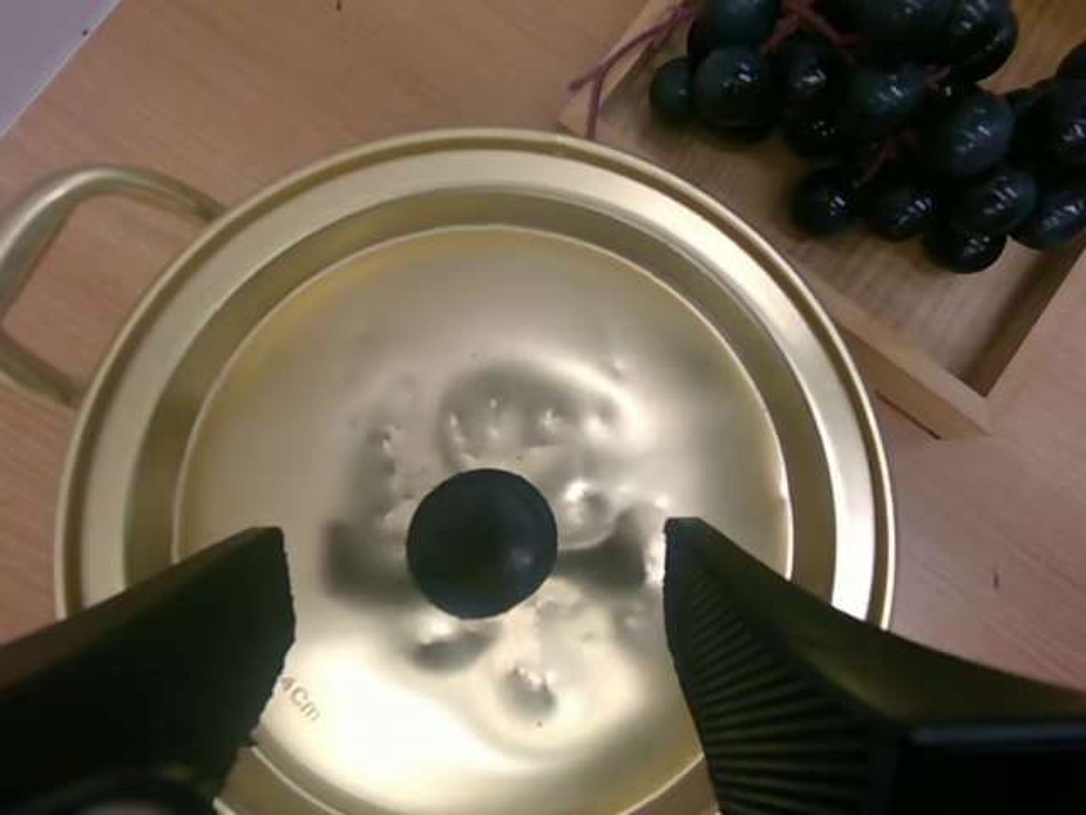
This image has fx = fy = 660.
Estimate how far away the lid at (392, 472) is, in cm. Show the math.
Actual size ≈ 16.6 cm
Opposite edges: (67, 472), (884, 472)
Size in the image = 884 - 67 = 817 px
Distance from the camera = focal length · actual size / size in the image = 660 · 16.6 / 817 = 13.4 cm
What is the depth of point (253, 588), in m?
0.10
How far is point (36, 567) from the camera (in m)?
0.20
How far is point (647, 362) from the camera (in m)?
0.14
